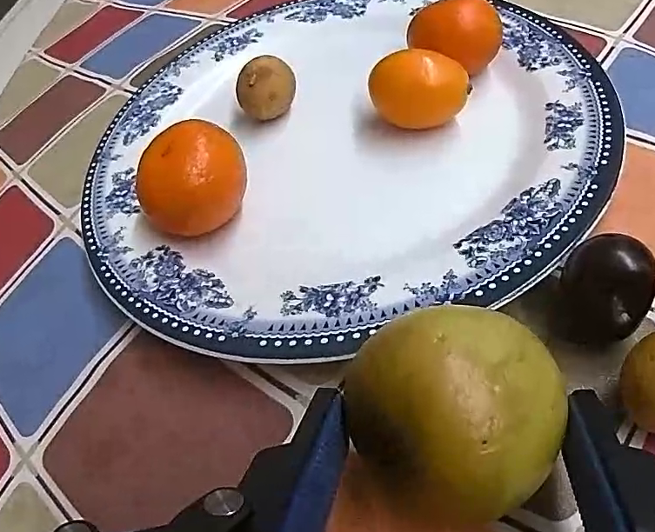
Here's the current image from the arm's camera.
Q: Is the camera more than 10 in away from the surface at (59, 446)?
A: nope
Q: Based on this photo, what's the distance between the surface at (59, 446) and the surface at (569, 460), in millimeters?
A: about 154 mm
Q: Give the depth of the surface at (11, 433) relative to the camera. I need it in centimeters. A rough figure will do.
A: about 16 cm
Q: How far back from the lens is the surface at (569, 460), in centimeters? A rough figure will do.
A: about 10 cm
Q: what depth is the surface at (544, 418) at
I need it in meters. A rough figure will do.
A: about 0.09 m
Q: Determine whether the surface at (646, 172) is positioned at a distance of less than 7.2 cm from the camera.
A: nope
